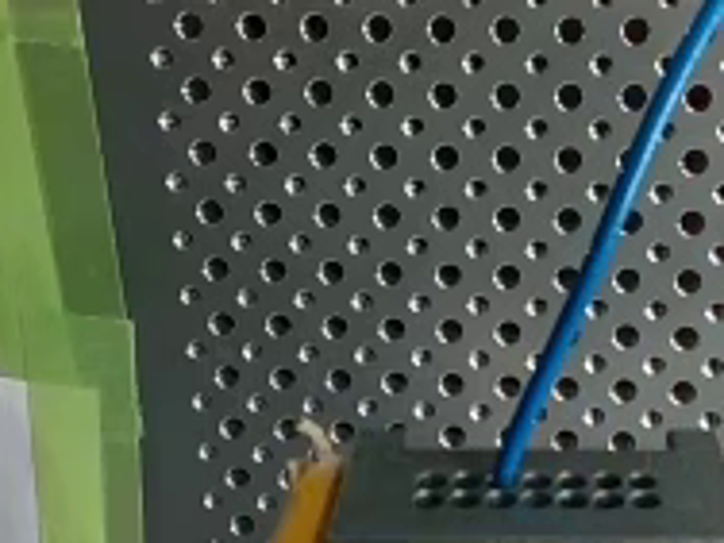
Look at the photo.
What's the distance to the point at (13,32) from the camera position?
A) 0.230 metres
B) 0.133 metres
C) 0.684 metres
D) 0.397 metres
D

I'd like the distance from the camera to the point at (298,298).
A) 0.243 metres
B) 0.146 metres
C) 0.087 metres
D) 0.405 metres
D

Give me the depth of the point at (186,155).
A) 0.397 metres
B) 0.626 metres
A

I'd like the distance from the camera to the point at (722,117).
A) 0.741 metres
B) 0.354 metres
B

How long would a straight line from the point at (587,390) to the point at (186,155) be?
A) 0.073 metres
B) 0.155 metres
B

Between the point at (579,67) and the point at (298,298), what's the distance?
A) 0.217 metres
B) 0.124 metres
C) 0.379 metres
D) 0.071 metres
B

